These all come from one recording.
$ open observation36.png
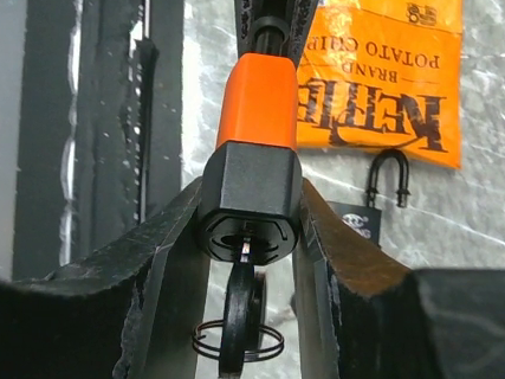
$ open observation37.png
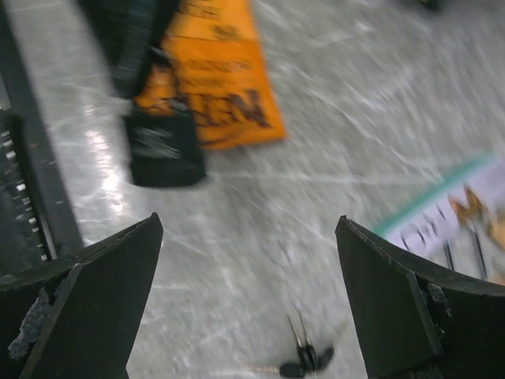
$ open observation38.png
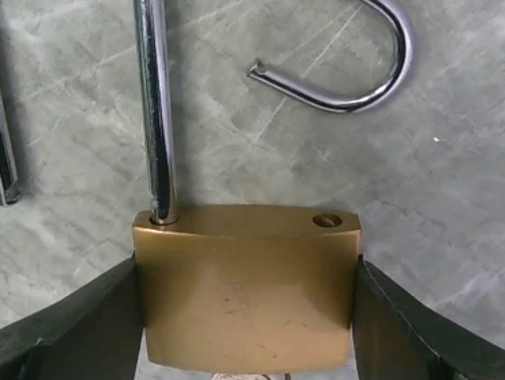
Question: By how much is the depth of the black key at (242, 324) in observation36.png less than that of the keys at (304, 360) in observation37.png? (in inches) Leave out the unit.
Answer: 9.4

